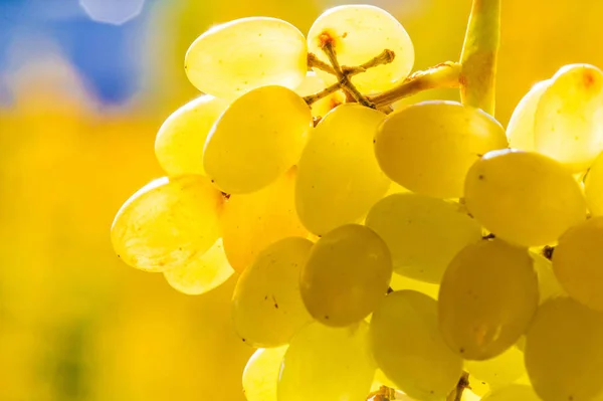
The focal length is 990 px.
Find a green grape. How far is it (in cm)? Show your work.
Position in the image: (435, 146)
Opposite edges: (377, 158), (504, 131)
Size in the image = √((504 − 377)² + (158 − 131)²) = 130 px
Physical size ≈ 2.3 cm
Depth = focal length × physical size / size in the image = 990 × 2.3 / 130 = 17.5 cm
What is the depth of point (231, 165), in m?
0.195
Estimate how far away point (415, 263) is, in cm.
17.9
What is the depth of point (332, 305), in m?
0.170
